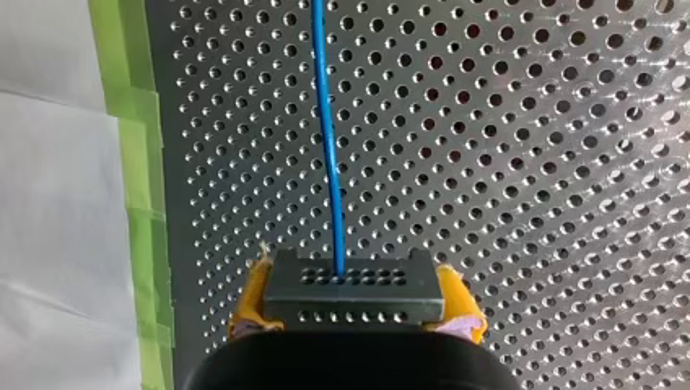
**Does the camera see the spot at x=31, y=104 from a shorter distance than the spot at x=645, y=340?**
no

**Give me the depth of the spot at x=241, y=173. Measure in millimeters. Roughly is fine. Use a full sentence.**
The estimated depth of the spot at x=241, y=173 from the camera is 391 mm.

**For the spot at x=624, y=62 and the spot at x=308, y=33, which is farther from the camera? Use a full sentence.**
Of the spot at x=624, y=62 and the spot at x=308, y=33, the one farther from the camera is the spot at x=308, y=33.

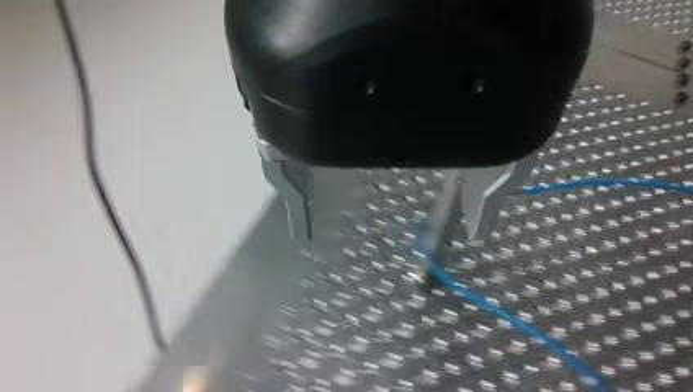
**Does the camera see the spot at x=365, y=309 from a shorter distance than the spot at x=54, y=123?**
yes

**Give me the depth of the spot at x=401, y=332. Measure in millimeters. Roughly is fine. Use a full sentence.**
The estimated depth of the spot at x=401, y=332 from the camera is 286 mm.

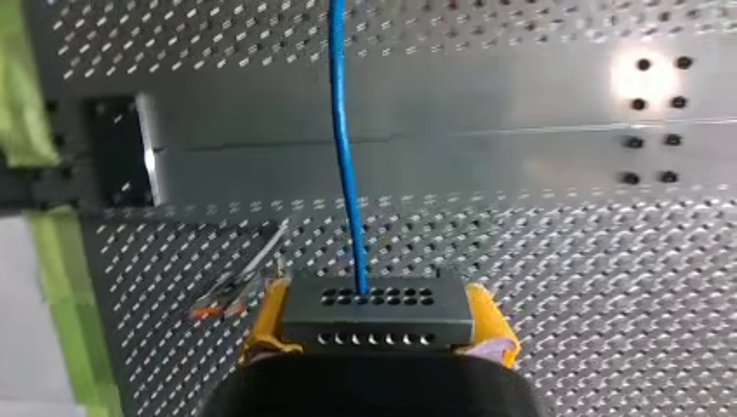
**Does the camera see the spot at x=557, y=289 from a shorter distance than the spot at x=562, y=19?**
no

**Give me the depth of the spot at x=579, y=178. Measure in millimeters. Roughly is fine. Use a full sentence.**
The estimated depth of the spot at x=579, y=178 from the camera is 443 mm.

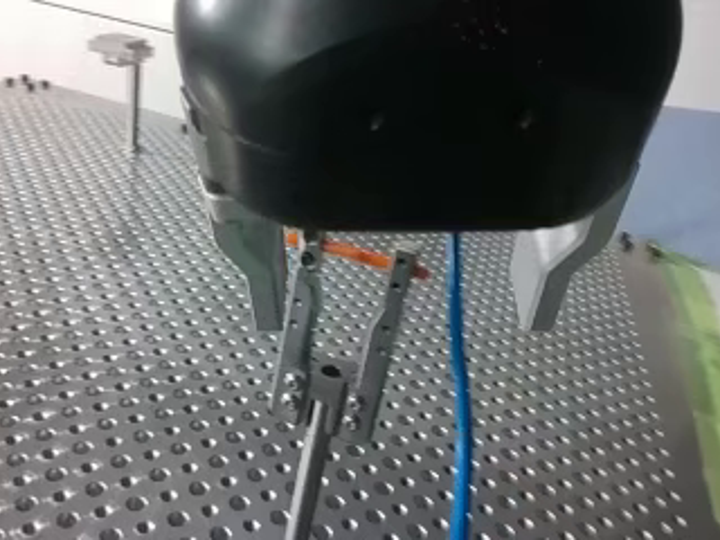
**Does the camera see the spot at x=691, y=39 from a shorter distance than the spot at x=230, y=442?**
no

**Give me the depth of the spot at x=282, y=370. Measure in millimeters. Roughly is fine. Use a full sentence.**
The estimated depth of the spot at x=282, y=370 from the camera is 197 mm.

